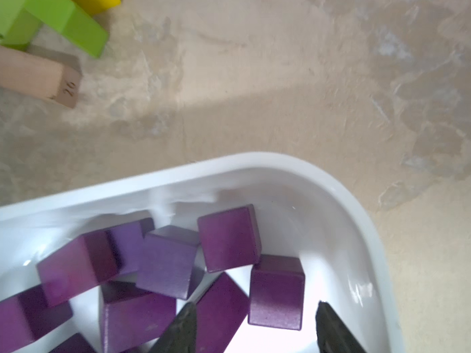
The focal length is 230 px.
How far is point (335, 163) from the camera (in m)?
0.150
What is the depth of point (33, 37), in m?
0.165
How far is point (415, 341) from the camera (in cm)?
14.8
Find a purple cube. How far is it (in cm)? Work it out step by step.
Position in the image: (20, 319)
Endpoints: (14, 295), (35, 340)
Span in the image = √((35 - 14)² + (340 - 295)²) = 50 px
Actual span ≈ 2.8 cm
Depth = focal length · actual span / span in the image = 230 · 2.8 / 50 = 12.9 cm
